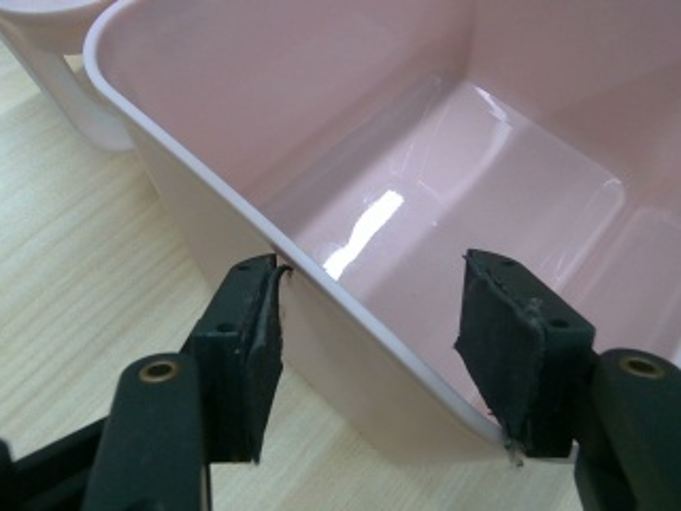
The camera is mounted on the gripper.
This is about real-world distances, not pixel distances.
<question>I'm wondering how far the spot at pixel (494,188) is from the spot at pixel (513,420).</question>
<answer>approximately 19.9 centimetres</answer>
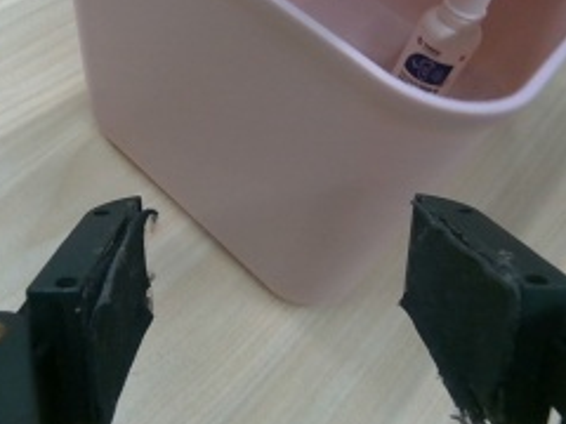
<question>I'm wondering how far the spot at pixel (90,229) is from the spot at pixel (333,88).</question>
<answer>approximately 6.4 centimetres</answer>
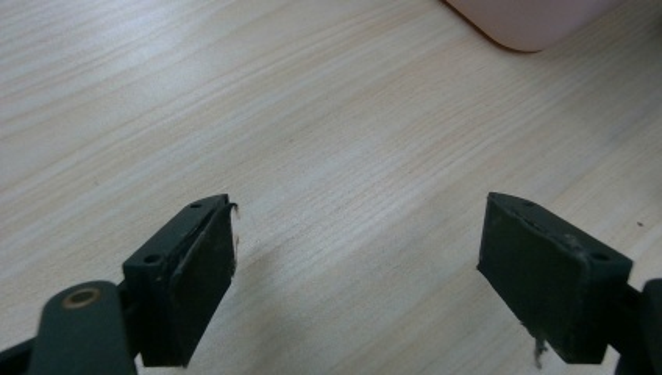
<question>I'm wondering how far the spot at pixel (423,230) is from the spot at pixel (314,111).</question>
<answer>approximately 6.6 centimetres</answer>
